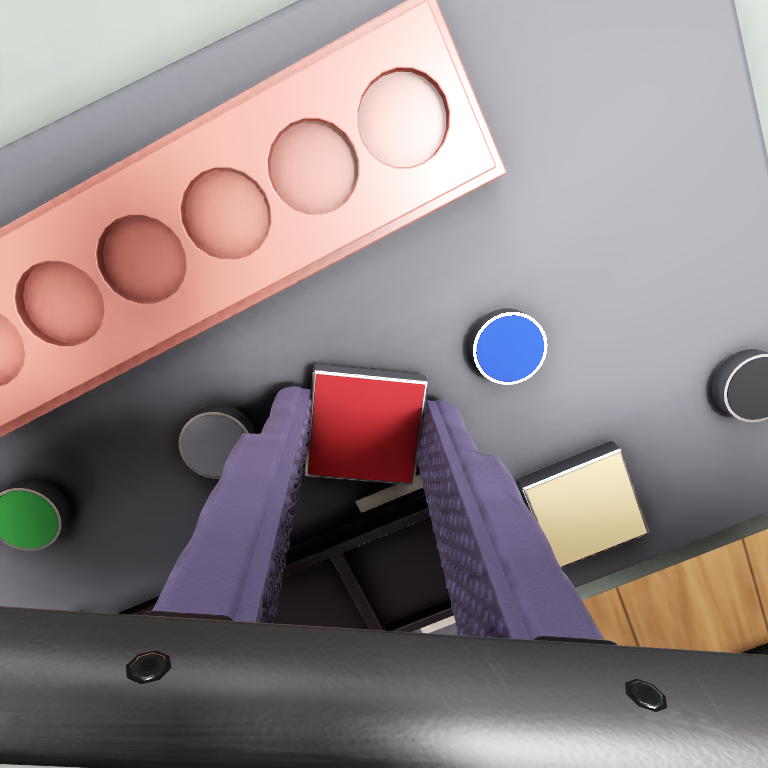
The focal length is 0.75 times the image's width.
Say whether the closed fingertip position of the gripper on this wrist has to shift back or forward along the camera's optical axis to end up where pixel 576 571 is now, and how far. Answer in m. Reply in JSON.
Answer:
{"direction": "forward", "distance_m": 0.034}

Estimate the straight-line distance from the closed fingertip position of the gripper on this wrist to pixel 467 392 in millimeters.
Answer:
40

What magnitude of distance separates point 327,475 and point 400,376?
44 mm

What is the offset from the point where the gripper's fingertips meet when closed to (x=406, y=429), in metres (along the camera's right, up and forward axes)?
(0.015, -0.001, -0.003)

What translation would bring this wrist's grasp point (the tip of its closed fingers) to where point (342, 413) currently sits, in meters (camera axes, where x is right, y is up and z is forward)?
(-0.008, 0.005, -0.006)

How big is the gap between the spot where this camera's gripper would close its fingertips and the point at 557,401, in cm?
7.3

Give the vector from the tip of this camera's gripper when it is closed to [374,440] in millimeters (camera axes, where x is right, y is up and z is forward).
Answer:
(3, -5, -3)

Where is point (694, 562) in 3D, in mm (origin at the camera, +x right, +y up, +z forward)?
(657, -378, 1234)

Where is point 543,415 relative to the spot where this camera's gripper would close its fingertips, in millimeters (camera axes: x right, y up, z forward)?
(67, 3, 13)

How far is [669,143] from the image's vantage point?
0.19 meters

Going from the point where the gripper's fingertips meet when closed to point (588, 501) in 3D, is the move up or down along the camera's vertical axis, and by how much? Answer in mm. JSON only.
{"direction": "down", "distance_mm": 30}

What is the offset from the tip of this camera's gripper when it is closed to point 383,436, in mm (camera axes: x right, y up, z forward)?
(6, -4, -3)

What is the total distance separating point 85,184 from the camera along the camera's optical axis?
177 mm

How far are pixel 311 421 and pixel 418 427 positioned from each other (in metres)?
0.04

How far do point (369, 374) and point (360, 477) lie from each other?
38 millimetres

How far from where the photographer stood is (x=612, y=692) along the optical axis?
0.230ft

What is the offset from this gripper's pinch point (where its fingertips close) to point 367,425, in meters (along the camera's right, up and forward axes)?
(0.001, 0.000, -0.005)

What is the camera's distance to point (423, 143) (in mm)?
178

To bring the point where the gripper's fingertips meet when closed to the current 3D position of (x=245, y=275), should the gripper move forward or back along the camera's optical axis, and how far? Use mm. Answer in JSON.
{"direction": "back", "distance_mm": 26}

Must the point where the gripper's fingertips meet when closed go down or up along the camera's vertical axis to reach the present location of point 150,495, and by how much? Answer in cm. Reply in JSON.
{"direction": "down", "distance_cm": 2.8}
